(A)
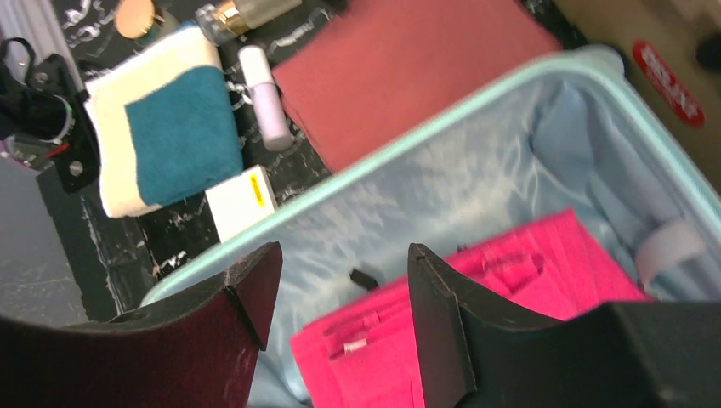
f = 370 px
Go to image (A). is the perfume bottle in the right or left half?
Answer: left
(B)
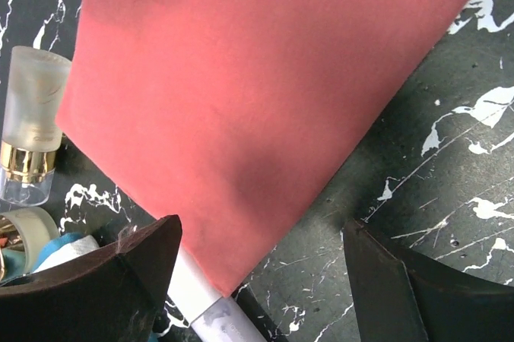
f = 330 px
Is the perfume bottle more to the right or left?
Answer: left
